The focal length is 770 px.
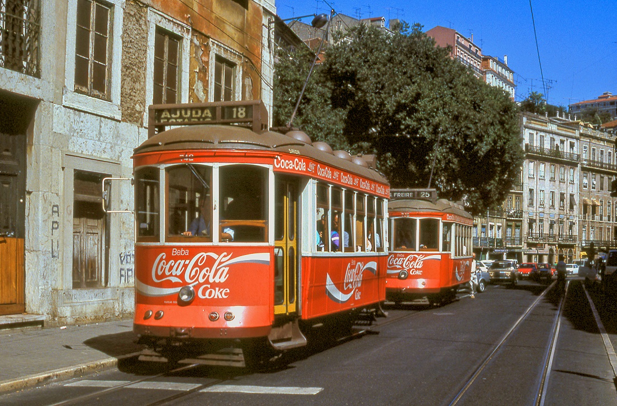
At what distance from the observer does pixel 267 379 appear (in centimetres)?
906

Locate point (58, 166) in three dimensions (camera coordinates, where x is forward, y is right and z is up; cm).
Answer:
(1409, -455, 67)

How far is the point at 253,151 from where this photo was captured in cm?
950

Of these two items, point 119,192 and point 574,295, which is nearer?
point 119,192

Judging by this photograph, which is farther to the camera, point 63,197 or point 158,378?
point 63,197

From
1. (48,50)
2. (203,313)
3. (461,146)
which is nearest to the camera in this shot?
(203,313)

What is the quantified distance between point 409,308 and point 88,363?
42.9 ft

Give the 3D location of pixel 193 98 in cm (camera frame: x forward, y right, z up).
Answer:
(1850, -275, 251)

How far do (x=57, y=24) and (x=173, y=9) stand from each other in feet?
13.2

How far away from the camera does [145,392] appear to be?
8.18 metres

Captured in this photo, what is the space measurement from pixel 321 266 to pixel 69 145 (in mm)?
6157

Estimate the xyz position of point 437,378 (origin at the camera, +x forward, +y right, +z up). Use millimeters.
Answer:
(9195, 1539, -2084)

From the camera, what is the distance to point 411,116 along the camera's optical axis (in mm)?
28578

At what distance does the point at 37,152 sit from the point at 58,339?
356cm

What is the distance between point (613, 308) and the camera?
24.5 metres

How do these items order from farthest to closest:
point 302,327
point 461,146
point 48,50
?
1. point 461,146
2. point 48,50
3. point 302,327

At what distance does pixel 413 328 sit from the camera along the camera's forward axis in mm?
15141

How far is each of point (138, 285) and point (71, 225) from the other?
17.3 feet

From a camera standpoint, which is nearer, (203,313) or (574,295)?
(203,313)

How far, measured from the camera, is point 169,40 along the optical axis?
58.3ft

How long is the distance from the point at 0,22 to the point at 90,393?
760 centimetres

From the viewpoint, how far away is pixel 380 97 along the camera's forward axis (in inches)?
1137

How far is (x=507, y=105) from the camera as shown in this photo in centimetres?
3189
